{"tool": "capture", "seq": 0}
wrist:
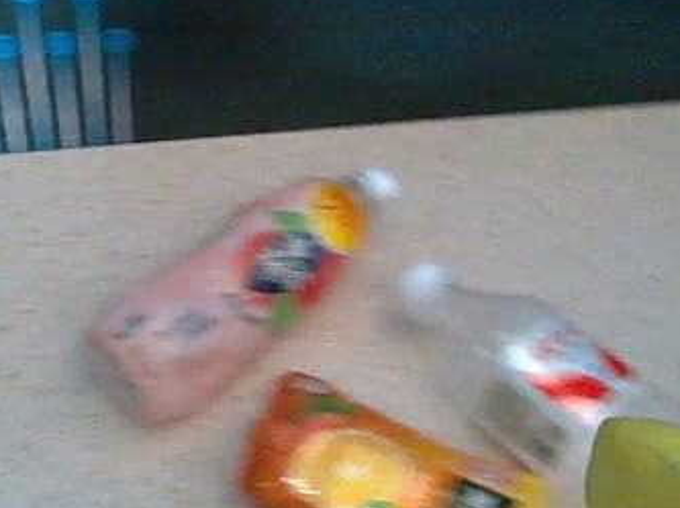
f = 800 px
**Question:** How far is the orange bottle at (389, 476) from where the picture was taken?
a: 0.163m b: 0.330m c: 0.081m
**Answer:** b

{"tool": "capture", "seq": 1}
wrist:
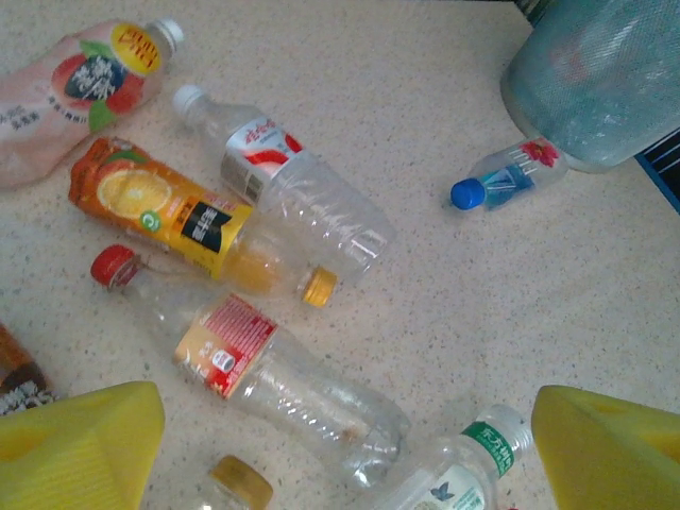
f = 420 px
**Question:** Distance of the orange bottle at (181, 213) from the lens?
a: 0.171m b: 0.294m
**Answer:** b

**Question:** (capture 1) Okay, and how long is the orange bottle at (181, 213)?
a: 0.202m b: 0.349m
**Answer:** a

